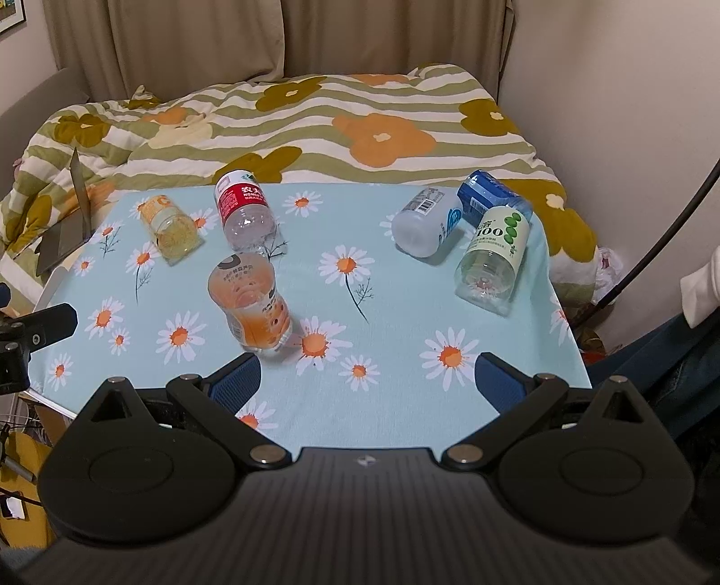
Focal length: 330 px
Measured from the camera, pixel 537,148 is 102.7cm away.
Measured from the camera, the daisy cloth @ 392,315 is 33.8cm away.
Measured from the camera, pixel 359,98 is 99.9cm away.
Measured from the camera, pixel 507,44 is 104.1cm away.
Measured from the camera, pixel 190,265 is 37.7cm away.
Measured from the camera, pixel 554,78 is 82.7cm away.
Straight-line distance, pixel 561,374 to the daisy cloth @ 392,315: 17.7cm.
